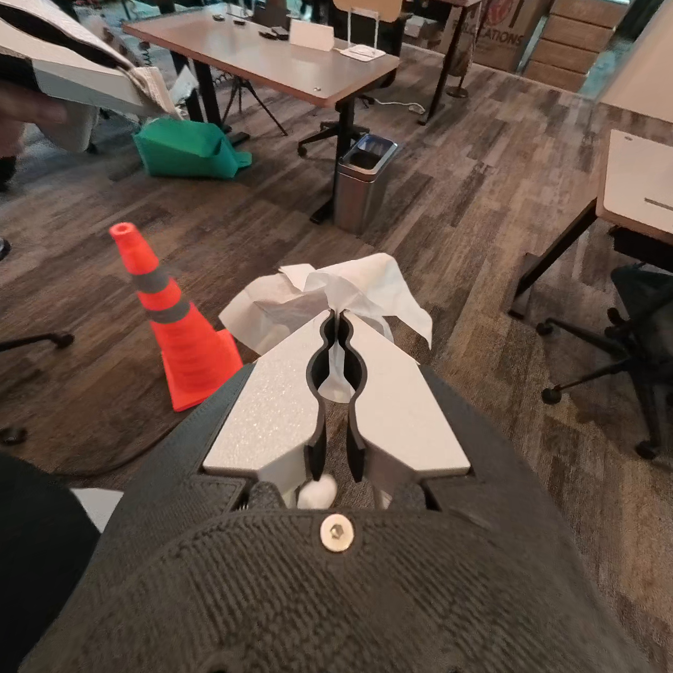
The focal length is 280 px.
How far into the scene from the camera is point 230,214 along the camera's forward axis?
5.779ft

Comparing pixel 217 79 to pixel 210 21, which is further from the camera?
pixel 217 79

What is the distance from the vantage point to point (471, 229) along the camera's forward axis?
6.262 feet

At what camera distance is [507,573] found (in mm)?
45

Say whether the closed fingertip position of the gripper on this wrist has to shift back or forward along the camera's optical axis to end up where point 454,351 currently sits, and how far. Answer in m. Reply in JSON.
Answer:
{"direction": "forward", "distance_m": 1.228}

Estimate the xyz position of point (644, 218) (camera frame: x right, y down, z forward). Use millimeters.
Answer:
(1020, -390, 934)

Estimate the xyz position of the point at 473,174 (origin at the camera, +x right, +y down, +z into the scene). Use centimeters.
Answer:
(110.7, -130.8, 228.3)

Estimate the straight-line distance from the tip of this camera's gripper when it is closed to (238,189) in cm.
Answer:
211.2

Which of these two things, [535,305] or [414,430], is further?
[535,305]

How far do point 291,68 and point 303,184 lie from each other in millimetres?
736

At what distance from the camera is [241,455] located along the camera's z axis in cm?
6.7

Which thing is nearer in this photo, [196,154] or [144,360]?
[144,360]

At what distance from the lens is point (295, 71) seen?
127.0 centimetres

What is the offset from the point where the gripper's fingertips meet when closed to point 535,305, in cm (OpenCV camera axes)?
(112.0, -16.3, 144.0)

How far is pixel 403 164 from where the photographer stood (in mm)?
2276

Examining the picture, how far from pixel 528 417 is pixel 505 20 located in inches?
192.44

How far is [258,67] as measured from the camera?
1250 mm

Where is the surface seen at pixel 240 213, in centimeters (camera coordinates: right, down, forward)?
(-60.5, -77.3, 177.6)

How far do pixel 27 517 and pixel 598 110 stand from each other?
524.8 centimetres

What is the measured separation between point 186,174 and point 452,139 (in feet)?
7.499

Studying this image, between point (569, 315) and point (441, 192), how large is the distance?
1.216 meters

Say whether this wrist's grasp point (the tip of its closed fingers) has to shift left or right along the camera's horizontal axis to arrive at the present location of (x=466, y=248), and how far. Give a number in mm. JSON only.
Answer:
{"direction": "right", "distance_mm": 825}

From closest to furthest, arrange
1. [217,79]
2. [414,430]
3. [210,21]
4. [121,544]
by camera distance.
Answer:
[121,544]
[414,430]
[210,21]
[217,79]

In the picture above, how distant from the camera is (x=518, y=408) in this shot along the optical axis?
125.4cm

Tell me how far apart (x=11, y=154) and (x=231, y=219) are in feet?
5.548

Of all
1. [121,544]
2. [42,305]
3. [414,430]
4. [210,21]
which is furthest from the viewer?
[210,21]

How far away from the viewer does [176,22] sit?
4.812 feet
